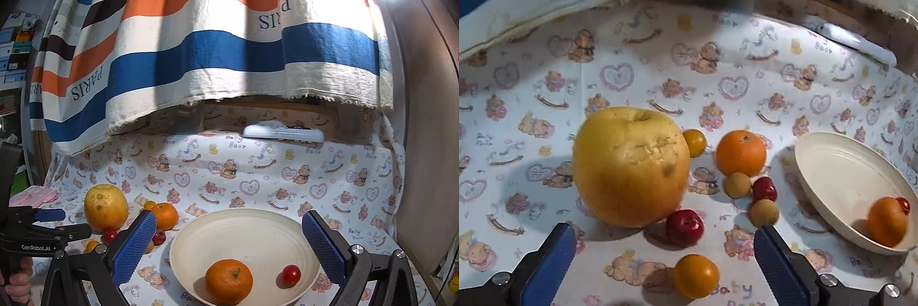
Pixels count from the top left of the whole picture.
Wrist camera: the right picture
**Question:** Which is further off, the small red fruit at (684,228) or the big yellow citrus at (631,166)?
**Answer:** The small red fruit is deeper.

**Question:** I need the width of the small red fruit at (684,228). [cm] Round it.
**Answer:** Around 3 cm across.

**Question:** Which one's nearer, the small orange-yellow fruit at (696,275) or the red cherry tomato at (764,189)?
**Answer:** It looks like the small orange-yellow fruit is nearer.

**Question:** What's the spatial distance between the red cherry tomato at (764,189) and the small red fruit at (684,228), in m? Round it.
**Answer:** Straight line: 0.08 m.

